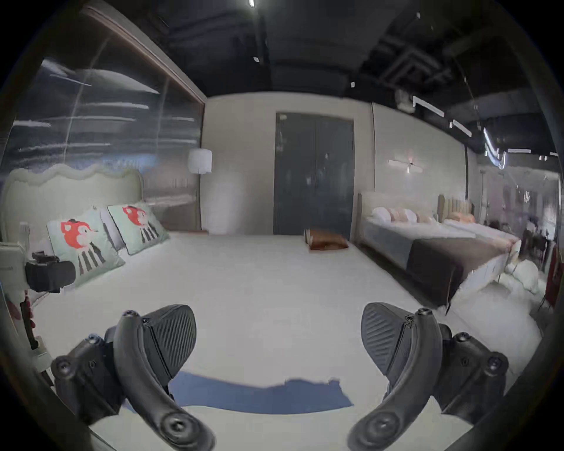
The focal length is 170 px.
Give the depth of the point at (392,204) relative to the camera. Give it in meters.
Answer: 2.652 meters
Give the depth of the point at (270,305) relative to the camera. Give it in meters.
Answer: 0.508 meters
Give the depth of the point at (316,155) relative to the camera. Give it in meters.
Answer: 2.722 meters
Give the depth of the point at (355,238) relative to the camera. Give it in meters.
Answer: 2.952 meters
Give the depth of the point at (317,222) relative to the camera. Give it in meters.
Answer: 2.984 meters
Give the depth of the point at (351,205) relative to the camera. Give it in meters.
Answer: 2.916 meters
